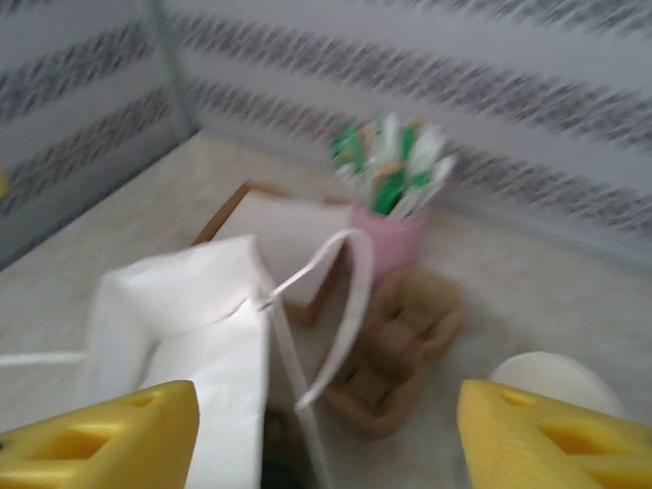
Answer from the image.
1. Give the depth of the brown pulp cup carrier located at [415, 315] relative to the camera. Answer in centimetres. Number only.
52.3
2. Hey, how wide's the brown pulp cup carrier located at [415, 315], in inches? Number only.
3.3
